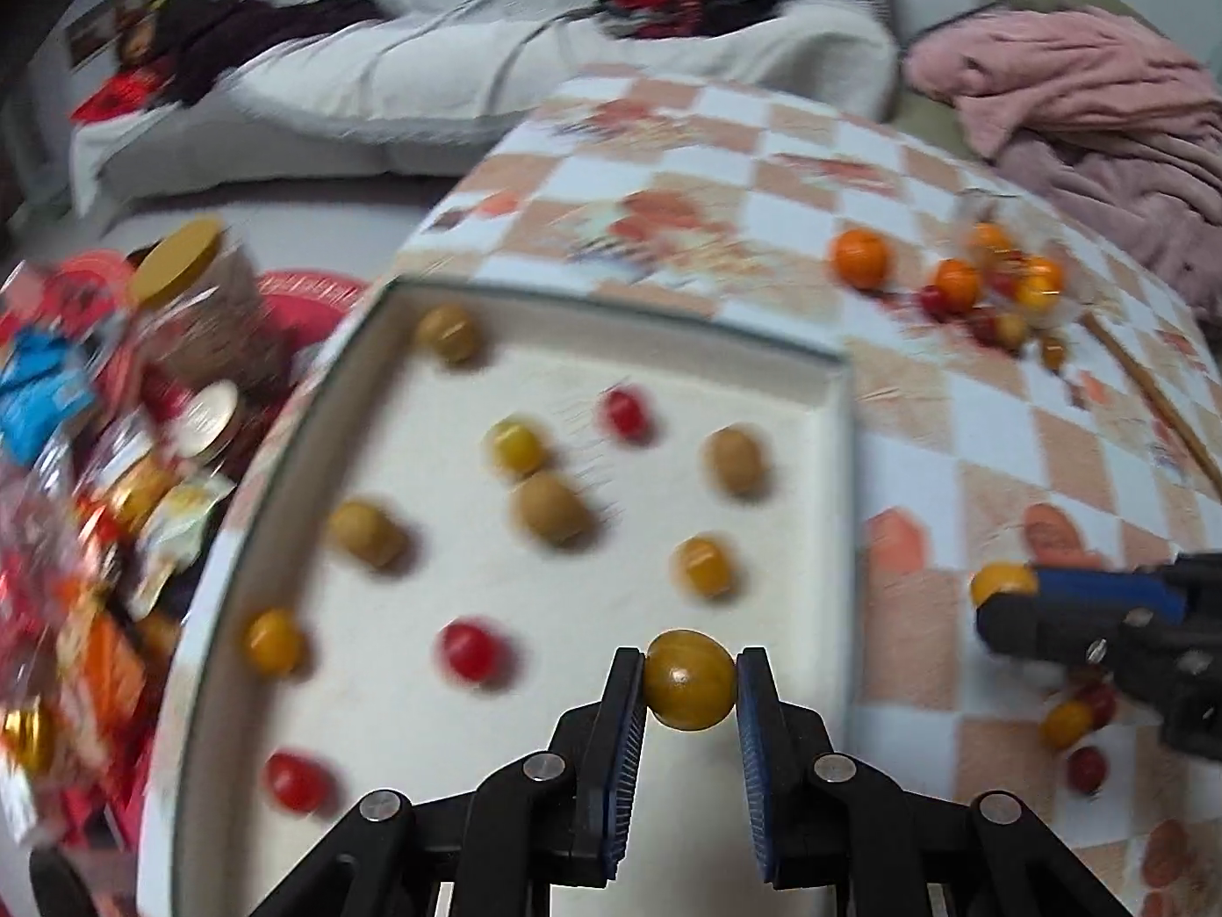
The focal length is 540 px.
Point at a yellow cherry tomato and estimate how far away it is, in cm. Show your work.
Position in the image: (688, 675)
Edges: (689, 631), (689, 731)
Apparent size = 731 - 631 = 100 px
Real size ≈ 2.3 cm
Depth = focal length * real size / apparent size = 540 * 2.3 / 100 = 12.4 cm
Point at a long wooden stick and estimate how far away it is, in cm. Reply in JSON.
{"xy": [1093, 327], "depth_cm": 33.7}
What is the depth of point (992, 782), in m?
0.184
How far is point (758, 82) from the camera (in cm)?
60.3
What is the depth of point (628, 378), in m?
0.233
